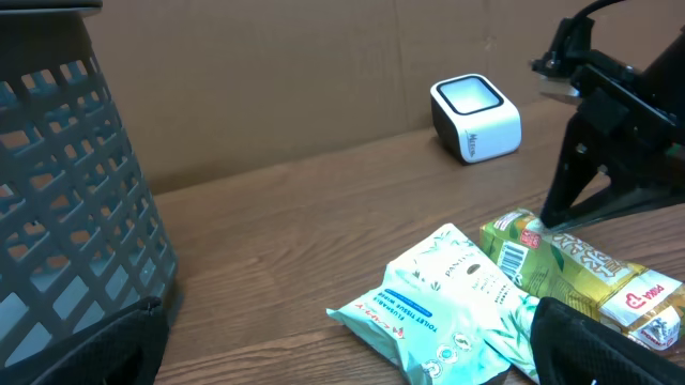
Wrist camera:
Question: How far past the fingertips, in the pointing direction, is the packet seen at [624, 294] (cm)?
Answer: 9.3 centimeters.

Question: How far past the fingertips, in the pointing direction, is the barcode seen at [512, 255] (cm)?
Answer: 16.3 centimeters.

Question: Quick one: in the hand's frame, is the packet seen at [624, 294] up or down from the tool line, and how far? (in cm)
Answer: It's 7.8 centimeters down.

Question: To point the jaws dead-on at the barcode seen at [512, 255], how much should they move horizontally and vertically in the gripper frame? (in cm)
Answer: Go 13.9 centimeters right and 9.8 centimeters down.

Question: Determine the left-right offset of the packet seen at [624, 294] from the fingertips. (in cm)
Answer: Estimate: 17.5 centimeters right.

